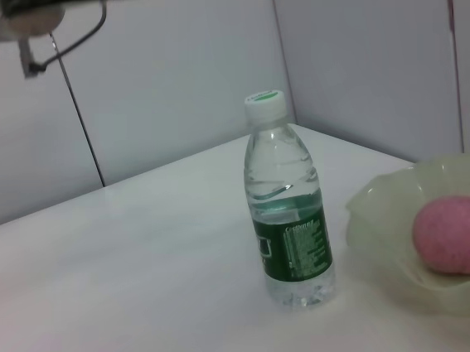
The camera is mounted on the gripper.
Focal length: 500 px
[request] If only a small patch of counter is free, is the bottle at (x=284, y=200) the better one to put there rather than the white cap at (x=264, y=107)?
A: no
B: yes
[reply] A
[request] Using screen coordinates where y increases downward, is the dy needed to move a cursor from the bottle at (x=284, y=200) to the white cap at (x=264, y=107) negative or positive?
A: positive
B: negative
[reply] B
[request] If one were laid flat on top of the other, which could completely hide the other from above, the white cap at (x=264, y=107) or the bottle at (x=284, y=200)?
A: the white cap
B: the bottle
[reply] B
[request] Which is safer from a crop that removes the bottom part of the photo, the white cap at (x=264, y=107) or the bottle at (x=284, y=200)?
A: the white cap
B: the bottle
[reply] A
